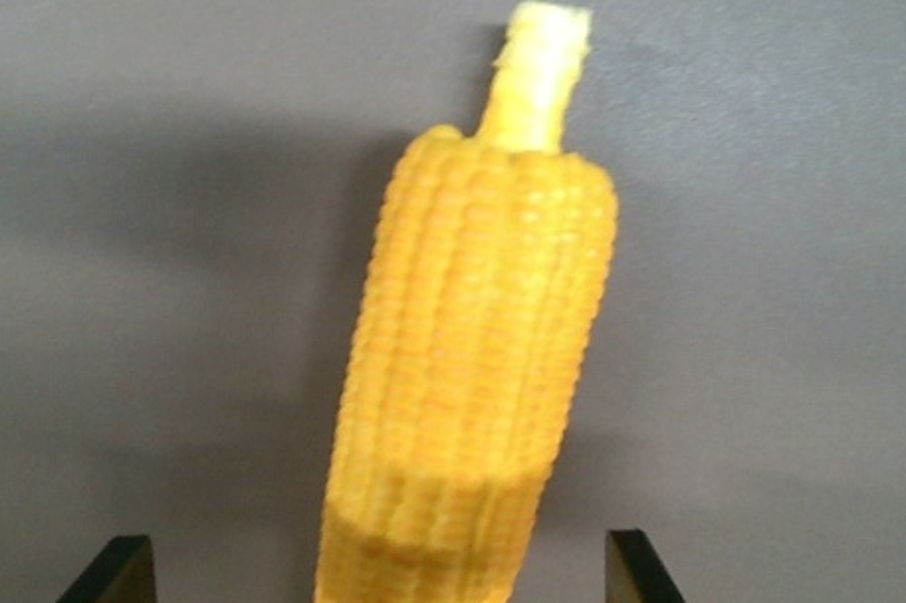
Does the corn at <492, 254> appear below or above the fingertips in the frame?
above
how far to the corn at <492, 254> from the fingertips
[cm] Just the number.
6.7
